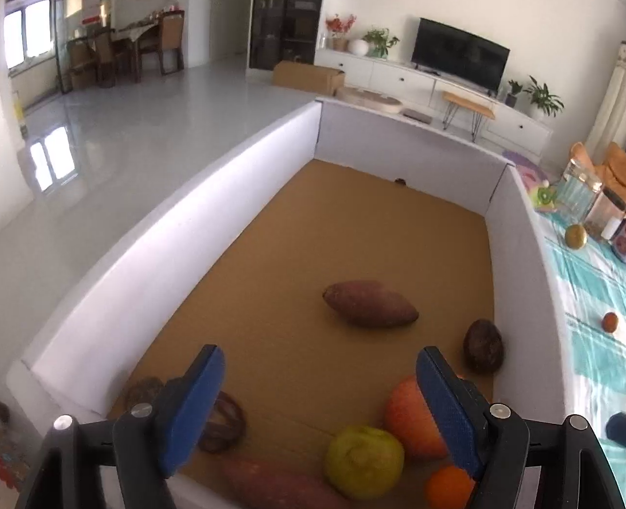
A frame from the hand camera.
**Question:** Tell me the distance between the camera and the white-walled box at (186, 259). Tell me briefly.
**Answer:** It's about 0.227m away.

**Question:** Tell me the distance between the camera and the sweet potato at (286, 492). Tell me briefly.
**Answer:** It's about 0.125m away.

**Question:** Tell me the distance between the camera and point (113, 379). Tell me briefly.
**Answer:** It's about 0.167m away.

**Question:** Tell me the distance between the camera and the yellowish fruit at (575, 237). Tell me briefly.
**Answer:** It's about 0.385m away.

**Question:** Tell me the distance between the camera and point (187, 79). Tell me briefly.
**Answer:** It's about 2.821m away.

